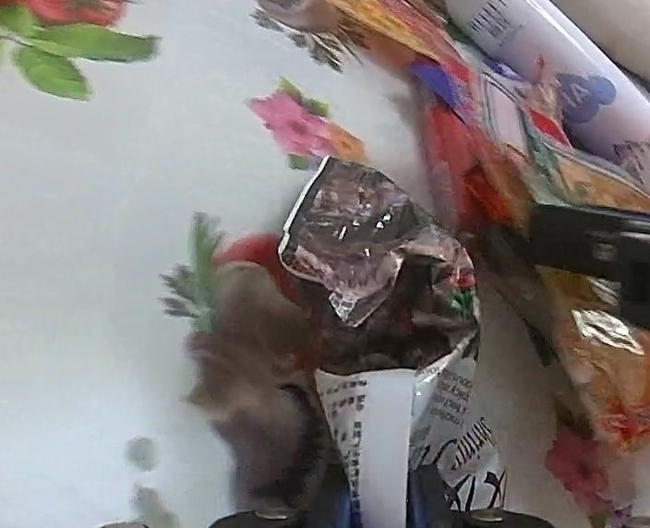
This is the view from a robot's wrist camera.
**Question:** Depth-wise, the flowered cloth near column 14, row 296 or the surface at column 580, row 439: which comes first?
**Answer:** The flowered cloth near column 14, row 296.

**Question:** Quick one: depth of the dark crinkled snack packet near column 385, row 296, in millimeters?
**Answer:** 168 mm.

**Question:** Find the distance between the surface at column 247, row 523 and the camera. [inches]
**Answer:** 3.8 in.

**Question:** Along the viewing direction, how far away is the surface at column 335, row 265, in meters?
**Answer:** 0.173 m.

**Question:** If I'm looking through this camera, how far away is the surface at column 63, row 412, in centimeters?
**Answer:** 14.4 cm.

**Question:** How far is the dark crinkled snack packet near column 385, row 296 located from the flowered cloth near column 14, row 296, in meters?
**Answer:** 0.090 m.

